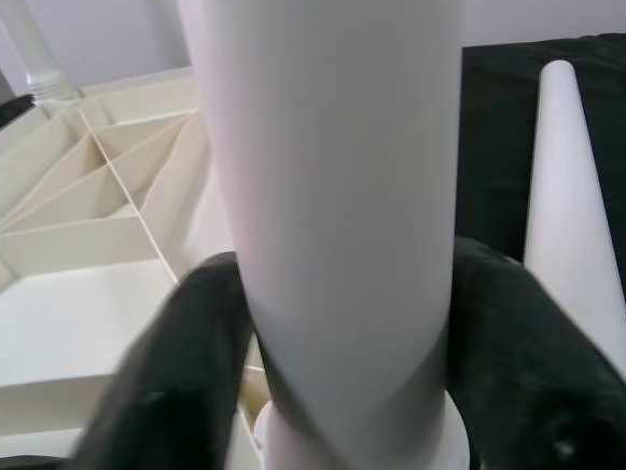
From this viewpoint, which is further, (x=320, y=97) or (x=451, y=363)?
(x=451, y=363)

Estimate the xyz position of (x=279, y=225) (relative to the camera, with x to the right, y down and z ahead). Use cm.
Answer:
(-0.5, -0.1, 5.9)

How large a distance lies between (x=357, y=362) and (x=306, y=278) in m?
0.016

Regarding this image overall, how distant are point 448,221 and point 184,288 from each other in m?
0.042

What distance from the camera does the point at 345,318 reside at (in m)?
0.064

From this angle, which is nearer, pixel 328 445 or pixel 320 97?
pixel 320 97

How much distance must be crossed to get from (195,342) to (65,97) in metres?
0.444

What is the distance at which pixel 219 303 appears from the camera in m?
0.068

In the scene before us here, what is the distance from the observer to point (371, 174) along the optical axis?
0.182ft

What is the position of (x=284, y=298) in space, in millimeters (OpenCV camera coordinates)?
(-4, 9, 65)

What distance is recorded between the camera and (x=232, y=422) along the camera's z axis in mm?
63

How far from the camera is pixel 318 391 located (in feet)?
0.233

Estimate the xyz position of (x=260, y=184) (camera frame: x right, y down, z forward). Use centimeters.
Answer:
(-0.7, -0.7, 5.8)

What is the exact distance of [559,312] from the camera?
63mm

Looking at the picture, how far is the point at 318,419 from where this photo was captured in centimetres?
7.4

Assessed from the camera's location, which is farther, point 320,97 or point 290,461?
point 290,461

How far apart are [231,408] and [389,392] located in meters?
0.025

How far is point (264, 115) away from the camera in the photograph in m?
0.054

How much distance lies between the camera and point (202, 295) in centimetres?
6.8

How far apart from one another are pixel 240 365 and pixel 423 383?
3.0 centimetres
